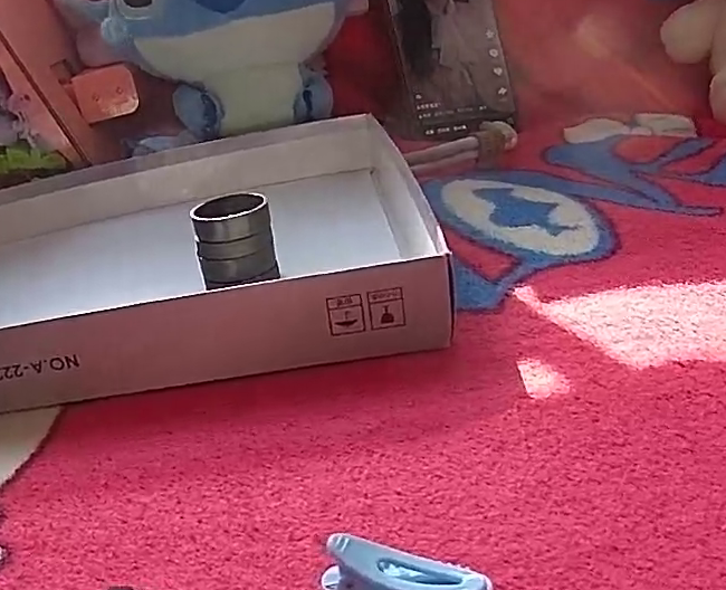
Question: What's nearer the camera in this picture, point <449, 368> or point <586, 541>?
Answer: point <586, 541>

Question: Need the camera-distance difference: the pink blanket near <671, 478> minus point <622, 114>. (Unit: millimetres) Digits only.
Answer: -325

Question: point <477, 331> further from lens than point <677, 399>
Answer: Yes.

